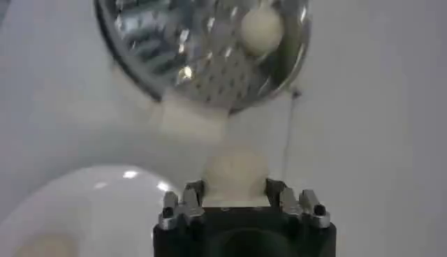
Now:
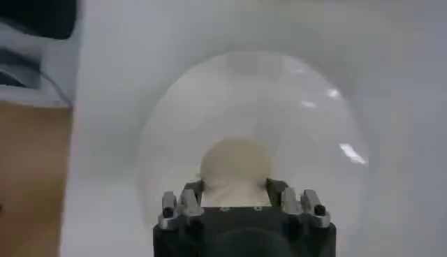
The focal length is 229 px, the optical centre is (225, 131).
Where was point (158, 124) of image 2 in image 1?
[17, 221]
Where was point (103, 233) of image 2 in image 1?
out of view
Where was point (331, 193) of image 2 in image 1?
out of view
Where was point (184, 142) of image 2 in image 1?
[42, 234]
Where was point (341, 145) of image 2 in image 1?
hidden
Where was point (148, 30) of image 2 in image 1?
[28, 137]
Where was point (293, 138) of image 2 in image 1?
[144, 228]
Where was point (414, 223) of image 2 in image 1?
out of view
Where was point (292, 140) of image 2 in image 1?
[143, 230]
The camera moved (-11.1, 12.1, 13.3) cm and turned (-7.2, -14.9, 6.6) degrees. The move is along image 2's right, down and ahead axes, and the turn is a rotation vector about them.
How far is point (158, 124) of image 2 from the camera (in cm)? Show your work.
Same point in image 1: (17, 221)
Lens distortion: small
Without the rotation = (17, 221) rotated by (7.2, 14.9, -6.6) degrees = (119, 193)
Disparity in y = 193 - 124 = 69 px
Pixels from centre = 193 - 131 = 62 px
Depth = (focal length · move down - pixels from centre · move ahead) / disparity = (229 · 12.1 - 62 · 13.3) / 69 = (2770.9 - 824.6) / 69 = 1946.3 / 69 = 28.2 cm
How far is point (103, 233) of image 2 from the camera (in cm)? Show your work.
Same point in image 1: out of view, so can't triangulate
Depth by eye ≈ 27.9 cm
